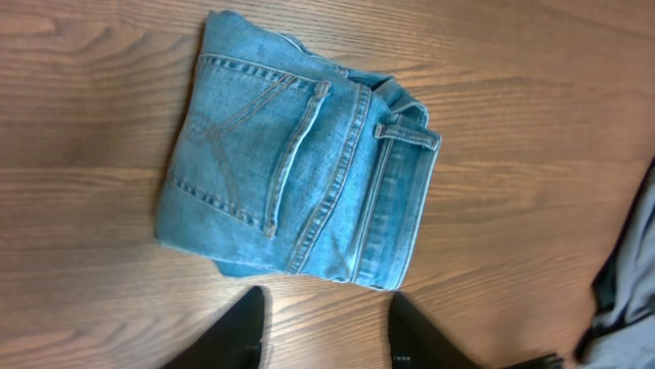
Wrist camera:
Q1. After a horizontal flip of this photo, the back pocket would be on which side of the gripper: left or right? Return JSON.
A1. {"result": "right"}

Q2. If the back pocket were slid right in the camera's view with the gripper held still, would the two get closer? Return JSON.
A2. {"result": "yes"}

